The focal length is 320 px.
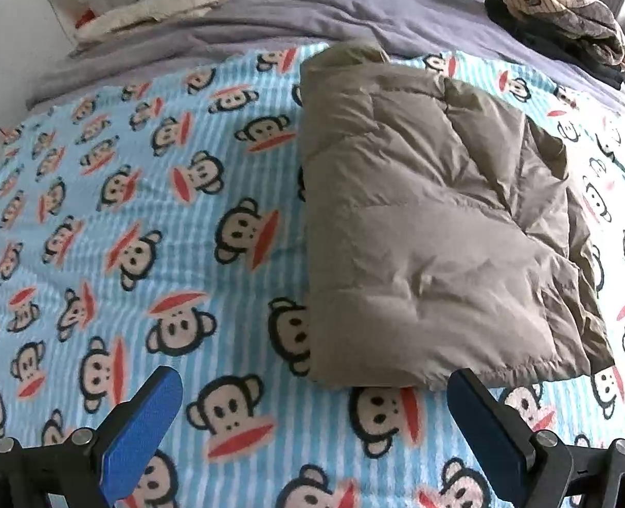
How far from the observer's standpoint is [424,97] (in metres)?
0.25

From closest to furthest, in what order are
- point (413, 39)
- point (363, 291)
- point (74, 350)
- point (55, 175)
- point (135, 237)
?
point (363, 291), point (74, 350), point (135, 237), point (55, 175), point (413, 39)

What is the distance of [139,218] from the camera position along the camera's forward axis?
34.5 centimetres

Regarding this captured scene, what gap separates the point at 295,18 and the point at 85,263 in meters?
0.59

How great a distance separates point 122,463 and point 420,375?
0.17 metres

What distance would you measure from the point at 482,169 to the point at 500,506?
11.62 inches

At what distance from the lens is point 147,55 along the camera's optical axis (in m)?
0.54

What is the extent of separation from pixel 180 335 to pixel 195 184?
18.3cm

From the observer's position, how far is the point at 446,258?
0.653ft

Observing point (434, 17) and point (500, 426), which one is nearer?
point (500, 426)

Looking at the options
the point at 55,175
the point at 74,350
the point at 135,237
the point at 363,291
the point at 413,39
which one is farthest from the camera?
the point at 413,39

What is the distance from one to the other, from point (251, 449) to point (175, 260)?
8.08 inches

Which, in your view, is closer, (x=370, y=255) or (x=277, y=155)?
(x=370, y=255)

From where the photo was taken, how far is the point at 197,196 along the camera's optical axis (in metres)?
0.35

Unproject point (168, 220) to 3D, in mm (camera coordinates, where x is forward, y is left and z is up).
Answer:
(339, 165, 41)

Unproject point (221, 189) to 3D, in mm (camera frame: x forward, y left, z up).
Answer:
(354, 105, 76)

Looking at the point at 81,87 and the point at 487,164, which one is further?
the point at 81,87

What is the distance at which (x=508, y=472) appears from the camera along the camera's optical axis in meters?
0.06

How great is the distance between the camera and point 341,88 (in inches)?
10.57

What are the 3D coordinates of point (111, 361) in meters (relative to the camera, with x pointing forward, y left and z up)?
(0.259, 0.202, -0.104)

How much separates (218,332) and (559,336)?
28.9 centimetres

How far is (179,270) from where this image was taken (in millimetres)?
313

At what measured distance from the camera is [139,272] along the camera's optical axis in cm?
31.4
